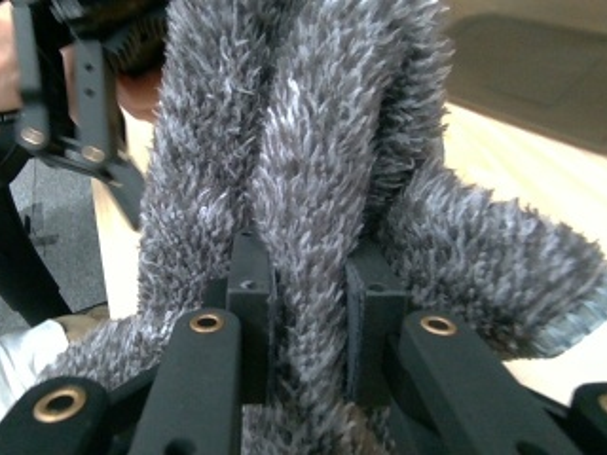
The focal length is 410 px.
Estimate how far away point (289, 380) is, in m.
0.08
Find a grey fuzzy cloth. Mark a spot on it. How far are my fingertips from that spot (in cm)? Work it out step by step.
Where the fingertips would meet: at (290, 251), depth: about 11.2 cm
Grey fuzzy cloth: at (298, 150), depth: about 7.7 cm
Ahead = object depth - fingertip depth = 7.7 - 11.2 = -3.5 cm
Right of the fingertips: about -0.1 cm
Down from the fingertips: about -2.1 cm
Distance = sqrt(ahead^2 + right^2 + down^2) = sqrt((-3.5)^2 + (-0.1)^2 + (-2.1)^2) = 4.1 cm
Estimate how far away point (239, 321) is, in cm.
6.9
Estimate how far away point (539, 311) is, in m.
0.08
